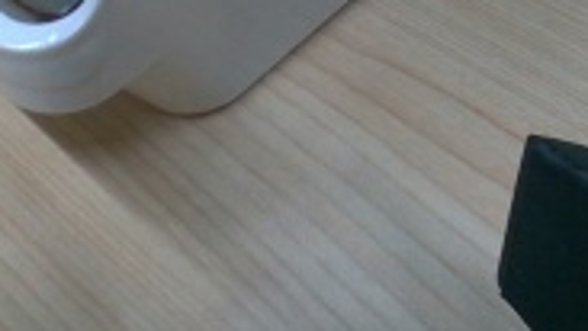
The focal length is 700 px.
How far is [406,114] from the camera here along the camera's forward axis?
0.599 feet

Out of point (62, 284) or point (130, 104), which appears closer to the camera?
point (62, 284)

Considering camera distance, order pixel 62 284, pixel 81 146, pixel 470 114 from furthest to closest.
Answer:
pixel 470 114 → pixel 81 146 → pixel 62 284

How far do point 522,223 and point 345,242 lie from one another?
0.065 meters

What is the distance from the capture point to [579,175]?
0.290 ft

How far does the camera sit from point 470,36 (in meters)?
0.201

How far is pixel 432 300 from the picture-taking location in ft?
0.506

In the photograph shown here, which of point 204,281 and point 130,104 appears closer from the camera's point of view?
point 204,281

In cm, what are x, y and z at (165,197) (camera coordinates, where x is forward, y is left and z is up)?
(15.9, 3.0, -0.7)

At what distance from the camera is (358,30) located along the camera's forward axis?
0.650 feet

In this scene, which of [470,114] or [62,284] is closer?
[62,284]

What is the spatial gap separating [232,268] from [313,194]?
0.088 feet

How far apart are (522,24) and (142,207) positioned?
4.65 inches

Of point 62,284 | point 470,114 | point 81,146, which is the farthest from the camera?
point 470,114

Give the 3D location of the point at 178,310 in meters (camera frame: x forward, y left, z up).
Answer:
(0.144, 0.024, -0.030)

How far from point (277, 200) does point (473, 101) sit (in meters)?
0.060

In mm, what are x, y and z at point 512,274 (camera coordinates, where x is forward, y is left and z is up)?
(100, -28, -14)

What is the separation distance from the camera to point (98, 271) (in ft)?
0.478

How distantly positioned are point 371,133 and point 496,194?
31 millimetres

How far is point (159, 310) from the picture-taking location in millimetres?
143

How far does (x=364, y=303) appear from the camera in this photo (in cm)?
15.2

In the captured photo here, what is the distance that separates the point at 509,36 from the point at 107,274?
127 mm

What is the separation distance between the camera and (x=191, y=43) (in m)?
0.139
